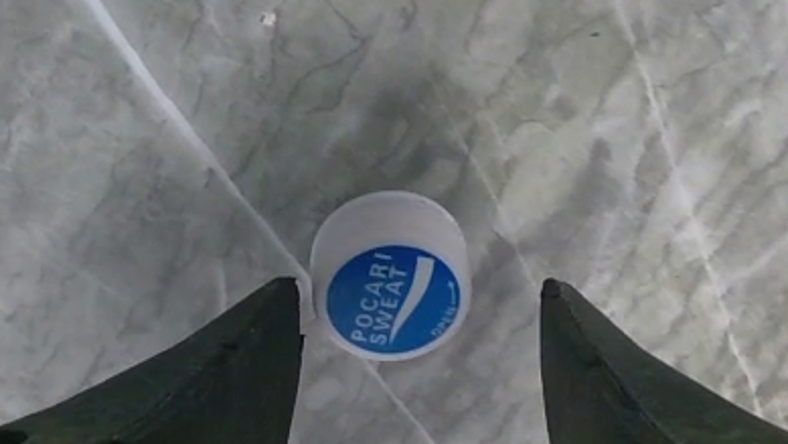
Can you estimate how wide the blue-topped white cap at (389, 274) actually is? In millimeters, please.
27 millimeters
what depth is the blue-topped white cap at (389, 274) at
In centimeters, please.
13.3 centimeters
